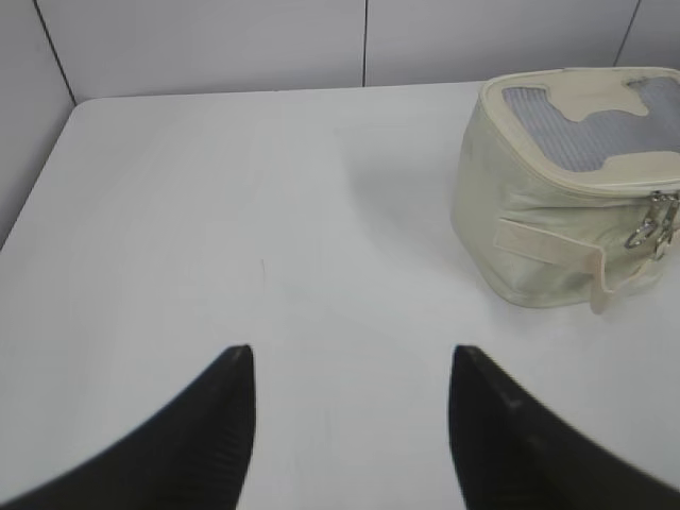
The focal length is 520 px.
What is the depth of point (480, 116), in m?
0.413
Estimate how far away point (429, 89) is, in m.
0.719
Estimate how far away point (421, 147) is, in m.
0.621
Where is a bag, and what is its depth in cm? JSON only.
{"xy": [567, 199], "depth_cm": 35.0}
